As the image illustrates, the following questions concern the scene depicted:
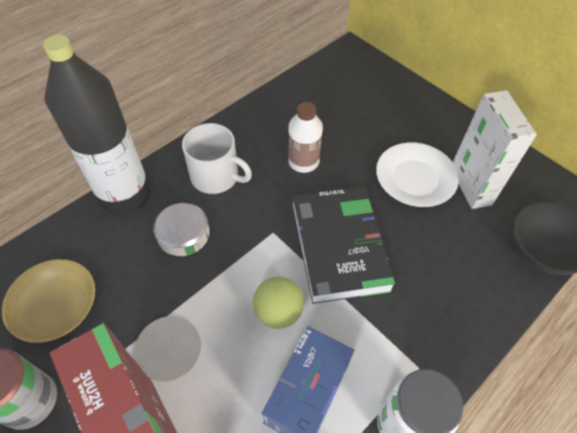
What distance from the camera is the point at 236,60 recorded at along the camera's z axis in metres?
2.35

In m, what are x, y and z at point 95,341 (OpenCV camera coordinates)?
(-0.190, 0.123, 0.480)

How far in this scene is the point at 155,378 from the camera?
674 millimetres

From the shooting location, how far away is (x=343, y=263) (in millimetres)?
748

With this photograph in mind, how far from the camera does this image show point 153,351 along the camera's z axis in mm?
695

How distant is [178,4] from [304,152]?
83.78 inches

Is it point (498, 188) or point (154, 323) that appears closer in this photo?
point (154, 323)

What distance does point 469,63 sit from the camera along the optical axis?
0.92 m

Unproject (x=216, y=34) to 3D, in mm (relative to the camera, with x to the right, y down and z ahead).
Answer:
(-361, -915, 2462)

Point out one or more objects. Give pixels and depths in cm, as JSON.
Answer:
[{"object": "mug", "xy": [213, 148], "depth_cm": 87.8}, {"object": "book", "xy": [341, 245], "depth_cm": 76.6}]

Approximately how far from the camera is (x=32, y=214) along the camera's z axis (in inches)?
73.05

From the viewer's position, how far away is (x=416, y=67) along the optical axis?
3.358ft

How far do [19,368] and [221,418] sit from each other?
0.839 feet

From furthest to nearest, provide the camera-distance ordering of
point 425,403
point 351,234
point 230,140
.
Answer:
point 230,140, point 351,234, point 425,403

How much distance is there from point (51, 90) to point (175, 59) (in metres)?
1.85

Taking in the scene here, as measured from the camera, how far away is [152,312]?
731mm

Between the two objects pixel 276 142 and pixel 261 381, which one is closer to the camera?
pixel 261 381

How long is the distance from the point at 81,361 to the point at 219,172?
0.41m
